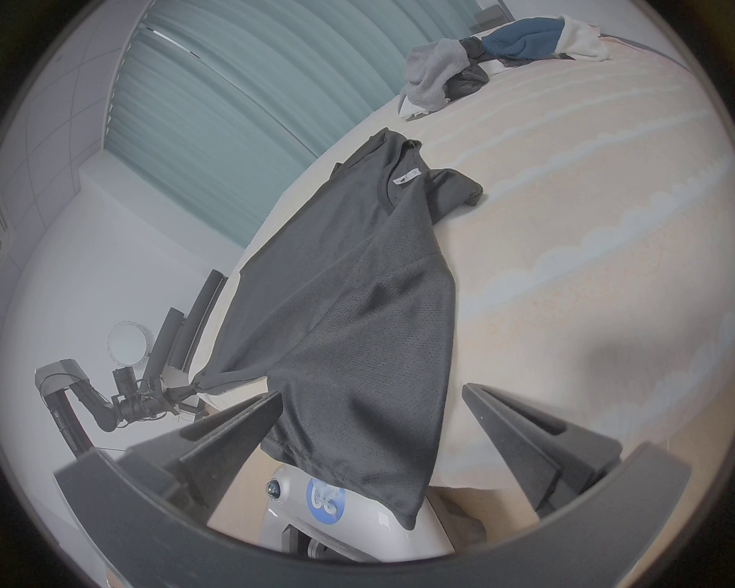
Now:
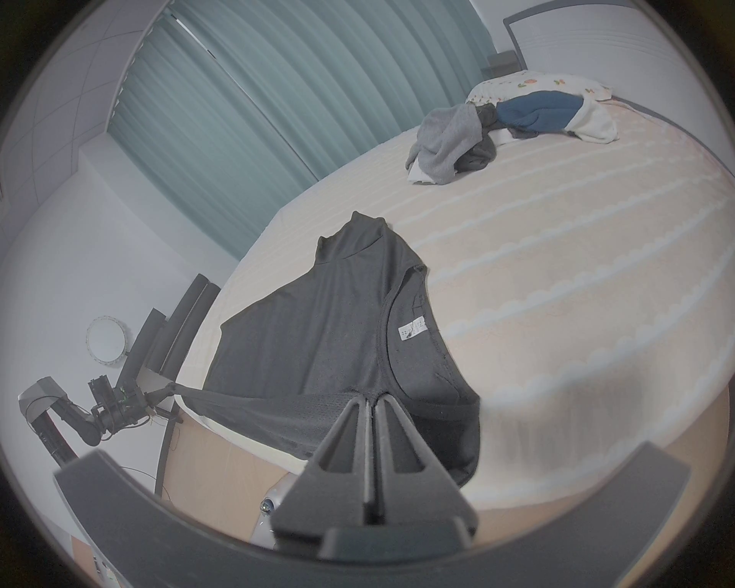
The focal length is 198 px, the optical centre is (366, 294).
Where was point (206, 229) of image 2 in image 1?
[214, 225]
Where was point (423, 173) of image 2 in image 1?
[413, 106]
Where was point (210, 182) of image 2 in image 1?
[212, 178]
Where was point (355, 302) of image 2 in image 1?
[345, 224]
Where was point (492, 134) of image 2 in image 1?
[482, 65]
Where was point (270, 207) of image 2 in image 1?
[274, 193]
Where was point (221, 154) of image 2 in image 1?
[218, 148]
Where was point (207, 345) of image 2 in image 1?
[215, 324]
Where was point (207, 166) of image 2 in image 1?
[207, 162]
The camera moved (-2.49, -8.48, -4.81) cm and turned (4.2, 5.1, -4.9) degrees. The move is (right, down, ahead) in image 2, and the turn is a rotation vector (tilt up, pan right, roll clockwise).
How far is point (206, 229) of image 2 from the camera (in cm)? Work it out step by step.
Same point in image 1: (214, 225)
Lens distortion: too large to triangulate
Depth by eye ≈ 198.8 cm
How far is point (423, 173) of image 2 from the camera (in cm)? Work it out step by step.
Same point in image 1: (413, 106)
Lens distortion: too large to triangulate
Depth by eye ≈ 38.0 cm
